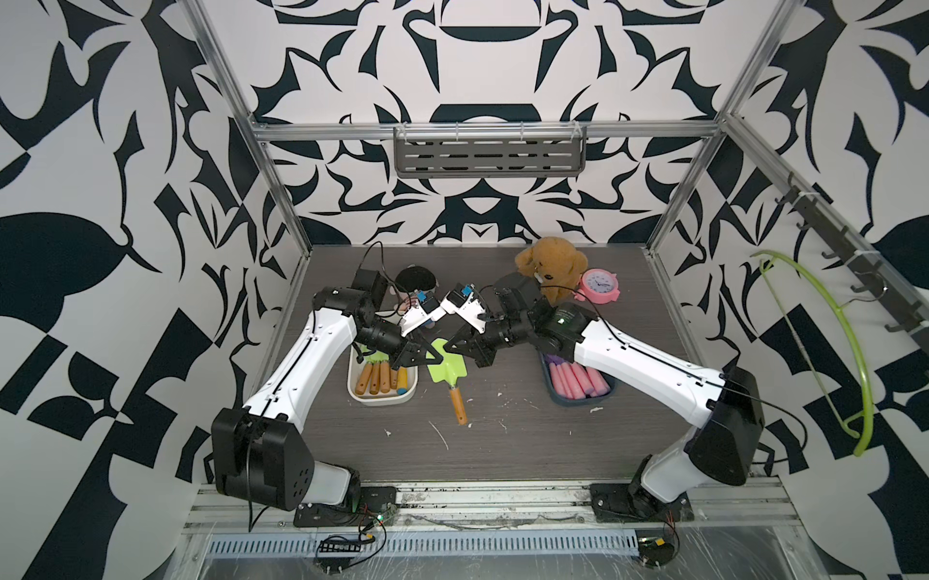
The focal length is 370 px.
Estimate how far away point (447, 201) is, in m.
1.141
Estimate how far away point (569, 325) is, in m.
0.552
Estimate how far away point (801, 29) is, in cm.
71.3
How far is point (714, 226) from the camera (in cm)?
98.9
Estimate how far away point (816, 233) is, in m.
0.670
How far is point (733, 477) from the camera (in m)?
0.447
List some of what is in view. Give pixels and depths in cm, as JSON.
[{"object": "teal storage box", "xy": [591, 400], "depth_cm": 87.3}, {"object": "grey hook rail", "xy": [909, 315], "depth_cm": 51.4}]
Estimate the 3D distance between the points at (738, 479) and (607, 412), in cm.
44.6
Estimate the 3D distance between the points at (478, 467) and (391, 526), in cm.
20.7
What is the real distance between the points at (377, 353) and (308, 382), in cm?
22.6
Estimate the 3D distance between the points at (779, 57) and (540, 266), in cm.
68.4
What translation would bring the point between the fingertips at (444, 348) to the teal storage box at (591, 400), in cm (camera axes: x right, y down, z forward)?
33.9, 15.1, 15.5
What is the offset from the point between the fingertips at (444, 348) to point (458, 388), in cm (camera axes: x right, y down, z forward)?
2.7, 8.7, 2.9
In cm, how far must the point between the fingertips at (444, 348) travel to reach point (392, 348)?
10.6
